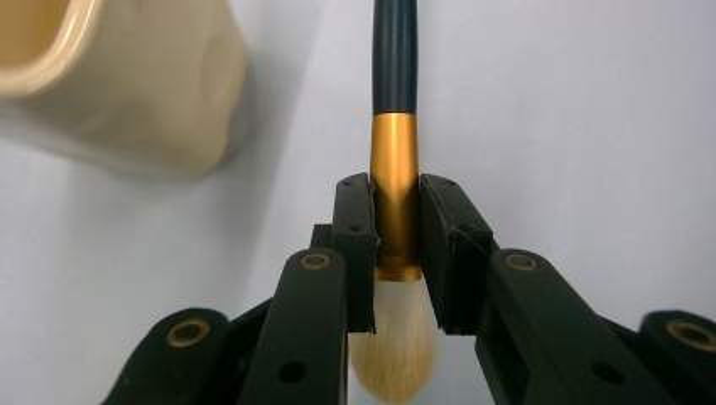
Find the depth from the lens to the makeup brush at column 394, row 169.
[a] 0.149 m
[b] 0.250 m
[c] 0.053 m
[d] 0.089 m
d
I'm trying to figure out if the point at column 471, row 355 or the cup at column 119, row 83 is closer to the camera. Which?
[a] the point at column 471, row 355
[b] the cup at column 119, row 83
b
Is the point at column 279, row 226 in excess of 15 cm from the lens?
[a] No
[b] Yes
b
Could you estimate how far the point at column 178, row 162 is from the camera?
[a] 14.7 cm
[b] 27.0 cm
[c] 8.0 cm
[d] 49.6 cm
a
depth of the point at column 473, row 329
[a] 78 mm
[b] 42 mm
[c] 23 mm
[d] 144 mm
a
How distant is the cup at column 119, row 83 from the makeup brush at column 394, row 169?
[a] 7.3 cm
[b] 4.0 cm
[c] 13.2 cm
a
